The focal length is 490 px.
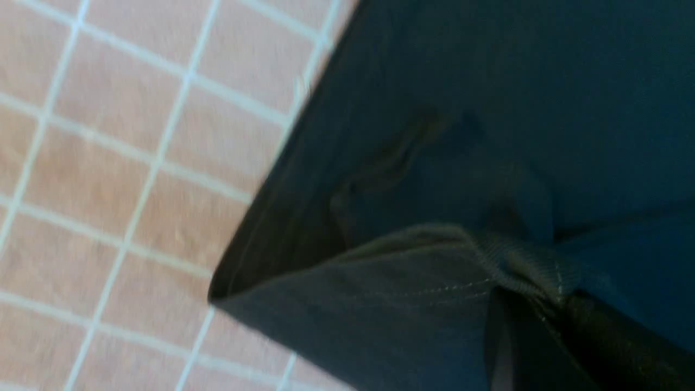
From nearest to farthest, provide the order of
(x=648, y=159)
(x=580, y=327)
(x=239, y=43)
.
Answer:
(x=580, y=327) < (x=239, y=43) < (x=648, y=159)

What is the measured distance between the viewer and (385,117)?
24.0 cm

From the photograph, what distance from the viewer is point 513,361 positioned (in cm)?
9.2

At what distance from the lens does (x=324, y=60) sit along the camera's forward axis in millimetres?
231

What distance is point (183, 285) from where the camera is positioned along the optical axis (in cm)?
23.6

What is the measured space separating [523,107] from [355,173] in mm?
93

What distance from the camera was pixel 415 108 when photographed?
242mm

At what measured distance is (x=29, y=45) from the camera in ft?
0.67

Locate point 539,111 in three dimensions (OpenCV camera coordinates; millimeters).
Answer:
(98, -46, 254)

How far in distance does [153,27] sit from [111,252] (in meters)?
0.10

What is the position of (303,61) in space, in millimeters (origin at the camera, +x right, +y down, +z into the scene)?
(-21, -65, 229)

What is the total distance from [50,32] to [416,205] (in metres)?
0.18

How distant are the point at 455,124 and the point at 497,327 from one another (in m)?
0.15

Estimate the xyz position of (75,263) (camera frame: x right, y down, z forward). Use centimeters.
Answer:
(-12.5, 2.8, 22.5)

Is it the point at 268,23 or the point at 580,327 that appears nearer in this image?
the point at 580,327

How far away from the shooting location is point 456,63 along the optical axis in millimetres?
242

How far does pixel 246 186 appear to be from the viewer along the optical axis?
9.21 inches

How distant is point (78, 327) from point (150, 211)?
65 mm

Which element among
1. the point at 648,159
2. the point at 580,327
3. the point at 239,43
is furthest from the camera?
the point at 648,159

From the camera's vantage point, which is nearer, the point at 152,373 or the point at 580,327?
the point at 580,327

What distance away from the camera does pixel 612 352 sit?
0.09m

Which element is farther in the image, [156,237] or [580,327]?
[156,237]

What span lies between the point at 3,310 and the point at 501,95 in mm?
256
